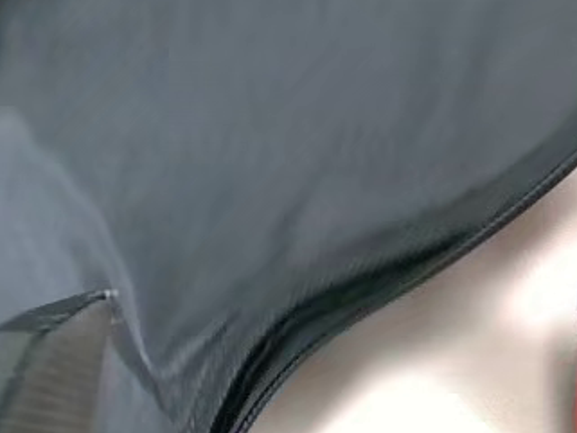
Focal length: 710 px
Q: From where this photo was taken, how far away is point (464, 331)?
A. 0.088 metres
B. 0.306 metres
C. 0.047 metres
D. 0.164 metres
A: D
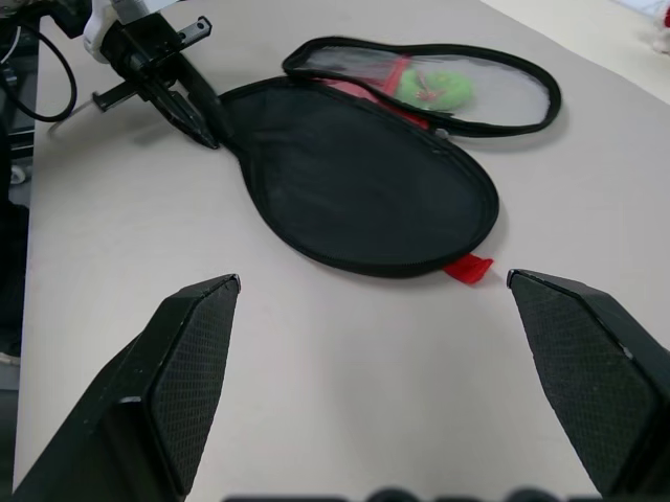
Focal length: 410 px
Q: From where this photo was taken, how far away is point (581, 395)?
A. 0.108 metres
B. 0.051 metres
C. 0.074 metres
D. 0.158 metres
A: C
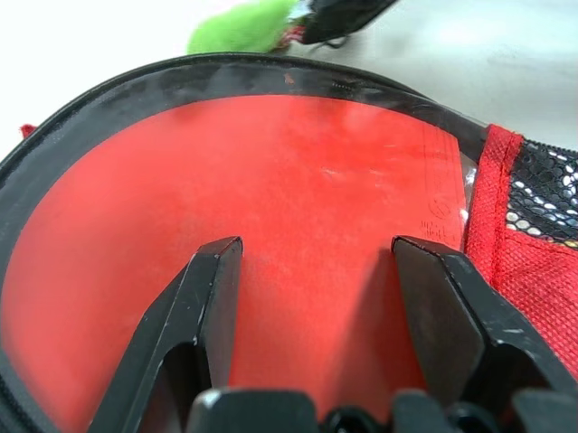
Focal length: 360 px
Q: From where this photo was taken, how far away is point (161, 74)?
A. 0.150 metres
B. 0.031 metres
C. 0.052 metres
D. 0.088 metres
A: A
